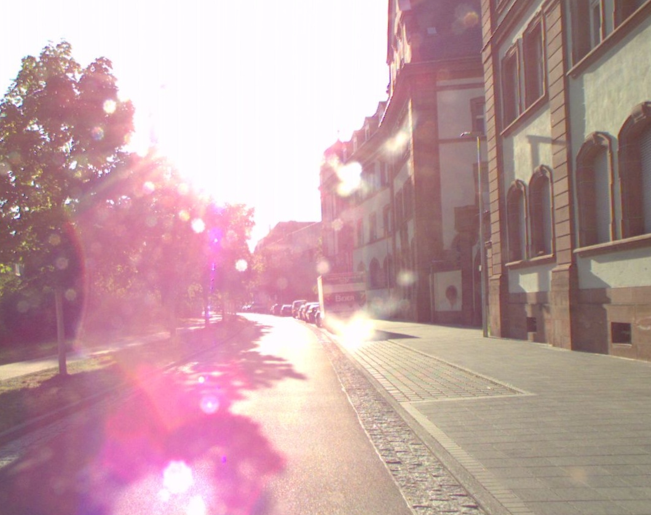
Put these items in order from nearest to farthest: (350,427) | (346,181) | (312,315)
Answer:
(350,427), (312,315), (346,181)

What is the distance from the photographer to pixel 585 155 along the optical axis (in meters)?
16.0

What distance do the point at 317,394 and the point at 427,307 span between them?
91.3ft

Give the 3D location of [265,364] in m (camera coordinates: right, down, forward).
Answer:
(-1.62, 2.71, 15.09)

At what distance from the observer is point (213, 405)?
348 inches

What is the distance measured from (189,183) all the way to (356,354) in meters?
8.48

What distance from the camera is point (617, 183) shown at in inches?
568

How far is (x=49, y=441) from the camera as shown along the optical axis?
21.1 feet

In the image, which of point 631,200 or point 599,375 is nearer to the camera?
point 599,375

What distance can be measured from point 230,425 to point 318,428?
110 cm

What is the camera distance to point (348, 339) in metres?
25.3

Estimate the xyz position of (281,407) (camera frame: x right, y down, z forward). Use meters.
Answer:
(-0.70, 2.17, 8.63)

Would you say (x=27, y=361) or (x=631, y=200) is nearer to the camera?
(x=631, y=200)

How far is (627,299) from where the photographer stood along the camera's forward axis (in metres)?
14.0

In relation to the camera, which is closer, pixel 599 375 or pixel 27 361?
pixel 599 375

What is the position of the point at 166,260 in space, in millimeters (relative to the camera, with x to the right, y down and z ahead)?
(-5864, 97, 20997)

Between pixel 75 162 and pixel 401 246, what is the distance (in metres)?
36.8

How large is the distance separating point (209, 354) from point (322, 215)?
2107 inches

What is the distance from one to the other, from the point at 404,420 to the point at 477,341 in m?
12.5

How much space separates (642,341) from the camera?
43.8 ft

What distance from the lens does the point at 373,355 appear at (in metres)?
16.9

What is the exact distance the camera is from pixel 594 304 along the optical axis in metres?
15.4

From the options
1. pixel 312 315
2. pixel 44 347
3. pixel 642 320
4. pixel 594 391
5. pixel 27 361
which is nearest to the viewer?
pixel 594 391
